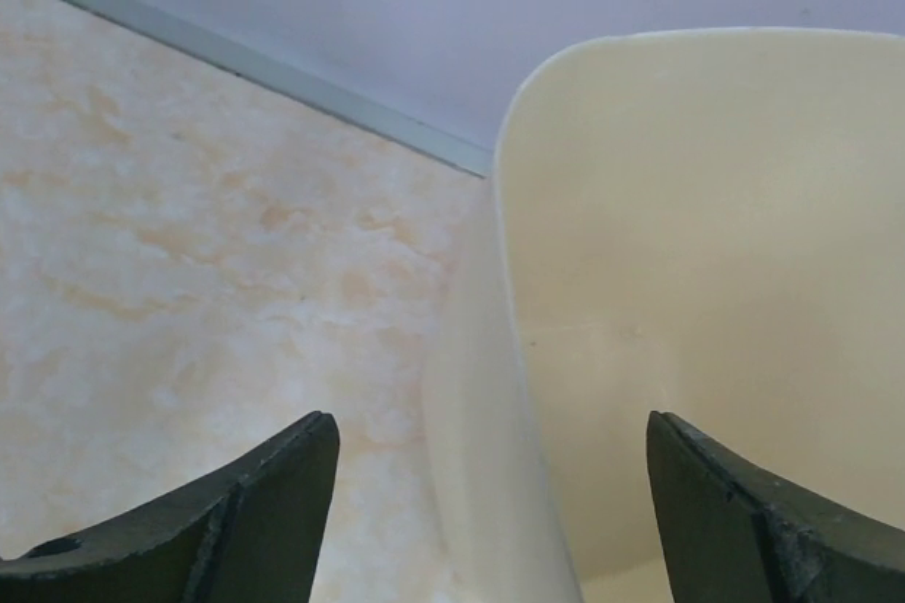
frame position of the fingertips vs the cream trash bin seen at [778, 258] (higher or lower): lower
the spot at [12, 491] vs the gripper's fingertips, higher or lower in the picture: lower
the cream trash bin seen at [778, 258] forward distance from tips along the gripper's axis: 16 cm
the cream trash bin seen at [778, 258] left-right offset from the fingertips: 14 cm right
